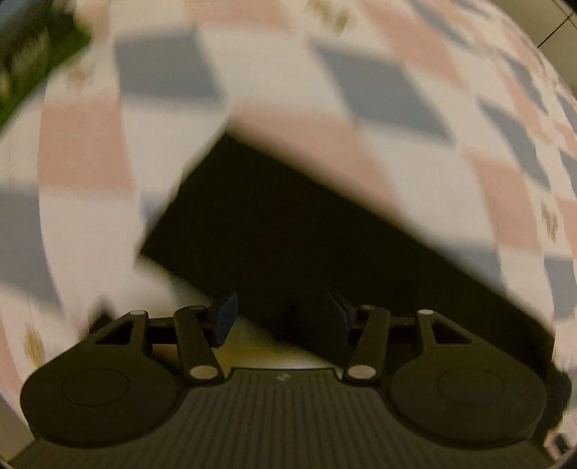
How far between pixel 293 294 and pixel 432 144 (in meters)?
0.23

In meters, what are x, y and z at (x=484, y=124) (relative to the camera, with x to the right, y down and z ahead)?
(0.280, -0.148, 0.276)

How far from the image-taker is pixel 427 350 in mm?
65

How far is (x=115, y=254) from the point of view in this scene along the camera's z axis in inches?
7.82

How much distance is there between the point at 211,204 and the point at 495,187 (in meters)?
0.34

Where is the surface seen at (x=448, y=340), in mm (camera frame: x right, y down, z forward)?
(57, 38, 75)

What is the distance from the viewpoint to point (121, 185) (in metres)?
0.21

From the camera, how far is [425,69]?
0.28 meters

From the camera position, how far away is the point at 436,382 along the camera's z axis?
51mm

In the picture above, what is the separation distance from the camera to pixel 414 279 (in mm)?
223

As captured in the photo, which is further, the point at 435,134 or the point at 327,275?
the point at 435,134

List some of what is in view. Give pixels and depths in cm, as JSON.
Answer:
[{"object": "quilted bedspread", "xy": [378, 151], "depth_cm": 25.4}, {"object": "black cloth", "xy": [288, 230], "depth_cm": 21.8}, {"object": "bed", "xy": [414, 162], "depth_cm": 25.6}]

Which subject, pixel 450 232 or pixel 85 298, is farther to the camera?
pixel 450 232

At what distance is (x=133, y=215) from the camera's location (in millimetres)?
208

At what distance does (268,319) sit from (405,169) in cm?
19.9

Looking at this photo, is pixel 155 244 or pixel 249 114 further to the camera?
pixel 249 114

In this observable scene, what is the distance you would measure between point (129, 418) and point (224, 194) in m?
0.20

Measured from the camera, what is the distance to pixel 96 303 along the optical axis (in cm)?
18.7
